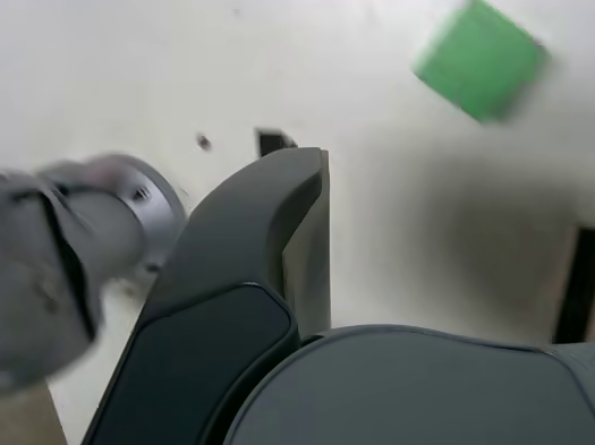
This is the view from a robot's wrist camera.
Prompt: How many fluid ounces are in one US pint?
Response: There are 16 US fluid ounces in one US pint.

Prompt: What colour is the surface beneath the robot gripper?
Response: The surface is white or off-white.

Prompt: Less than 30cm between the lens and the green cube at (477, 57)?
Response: yes

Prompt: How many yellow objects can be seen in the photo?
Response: There are no yellow objects in the photo.

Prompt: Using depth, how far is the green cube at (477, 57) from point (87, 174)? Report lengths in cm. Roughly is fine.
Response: 26cm

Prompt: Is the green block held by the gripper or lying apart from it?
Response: The green block is lying apart from the gripper.

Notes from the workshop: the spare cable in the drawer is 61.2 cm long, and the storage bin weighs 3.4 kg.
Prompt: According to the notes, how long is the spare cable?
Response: The spare cable is 61.2 cm long.

